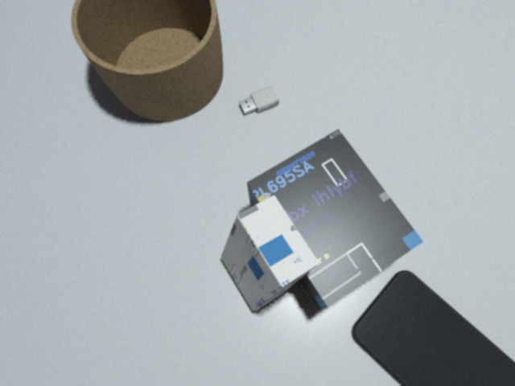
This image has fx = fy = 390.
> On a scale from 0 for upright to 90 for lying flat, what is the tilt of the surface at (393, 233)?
Around 90 deg.
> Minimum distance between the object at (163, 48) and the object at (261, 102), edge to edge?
Around 2.4 centimetres.
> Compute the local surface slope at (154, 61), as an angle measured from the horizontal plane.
Around 0 deg.
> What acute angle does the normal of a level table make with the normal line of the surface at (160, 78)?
Around 90 deg.
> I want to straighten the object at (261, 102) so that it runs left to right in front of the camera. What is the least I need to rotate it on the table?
Around 24 deg.
